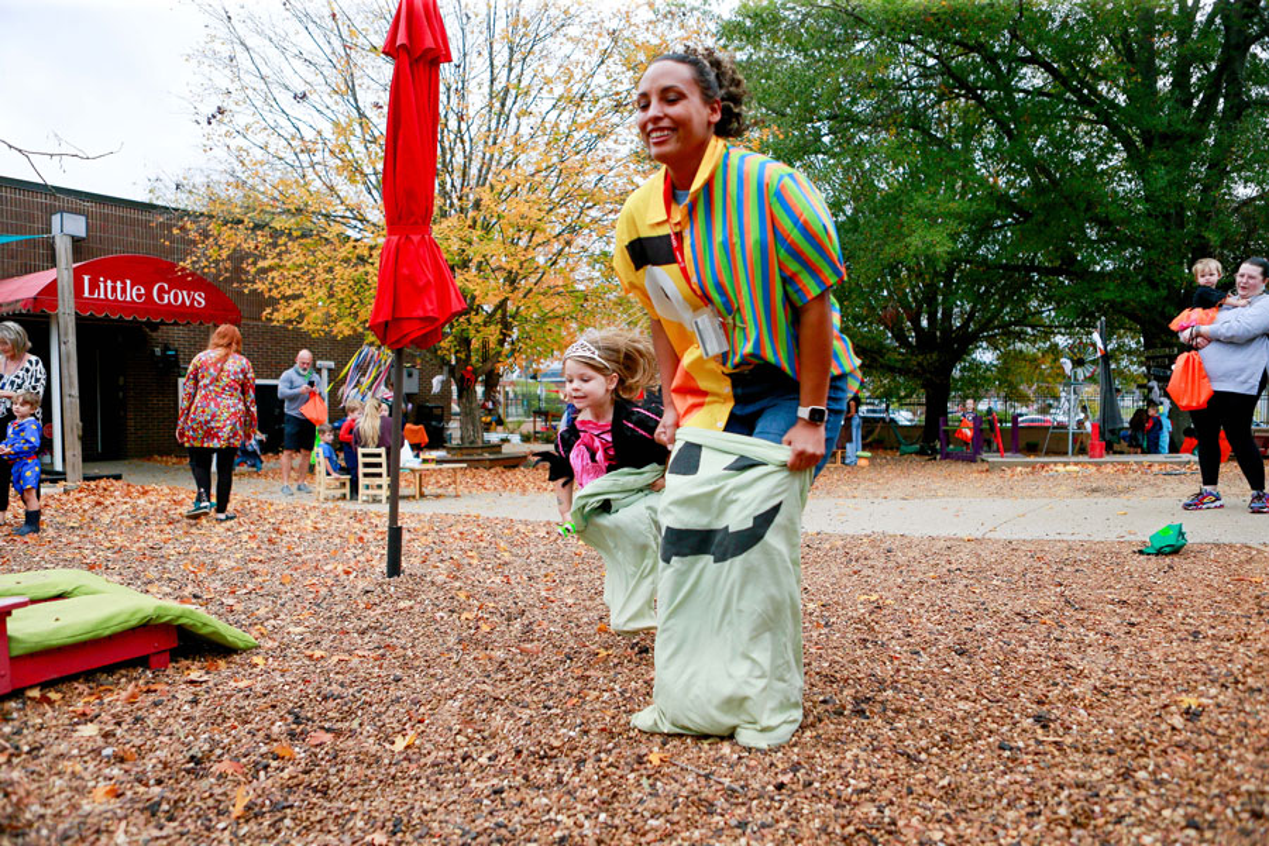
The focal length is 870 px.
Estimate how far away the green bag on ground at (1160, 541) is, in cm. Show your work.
Opposite edges: (1138, 550), (1187, 540)
Physical size ≈ 27.1 cm
Apparent size = √((1187 - 1138)² + (550 - 540)²) = 50 px
Distance from the camera = focal length × physical size / apparent size = 870 × 27.1 / 50 = 471.5 cm
